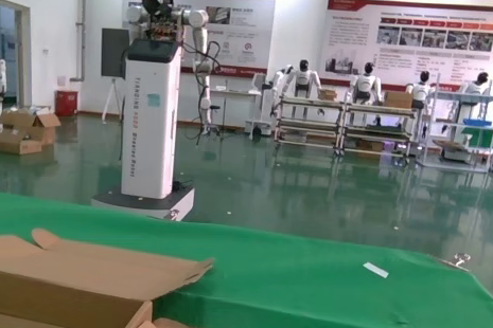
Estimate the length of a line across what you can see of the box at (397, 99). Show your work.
Real size ≈ 32.3 cm
Endpoints: (386, 99), (411, 101)
Size in pixels = √((411 - 386)² + (101 - 99)²) = 25 px
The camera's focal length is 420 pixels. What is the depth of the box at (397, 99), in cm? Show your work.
Depth = focal length · real size / size in pixels = 420 · 32.3 / 25 = 542.6 cm
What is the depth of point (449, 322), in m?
0.529
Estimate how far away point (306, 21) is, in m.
6.186
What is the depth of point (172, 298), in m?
0.518
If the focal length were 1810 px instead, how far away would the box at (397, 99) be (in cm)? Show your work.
Depth = focal length · real size / size in pixels = 1810 · 32.3 / 25 = 2338.5 cm
